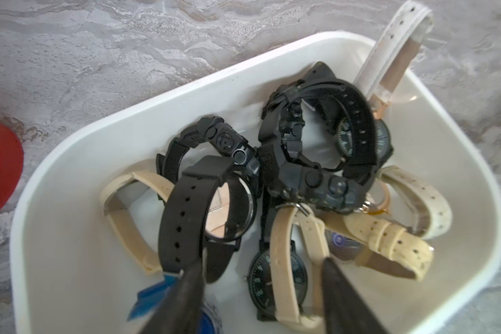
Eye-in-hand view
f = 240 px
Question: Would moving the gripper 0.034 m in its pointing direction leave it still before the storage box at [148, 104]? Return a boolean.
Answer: True

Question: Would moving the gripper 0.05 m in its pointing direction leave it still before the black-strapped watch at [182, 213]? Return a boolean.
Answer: False

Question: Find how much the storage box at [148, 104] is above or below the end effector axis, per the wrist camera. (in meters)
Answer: Up by 0.042 m.

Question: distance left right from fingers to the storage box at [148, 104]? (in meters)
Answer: Left by 0.065 m.

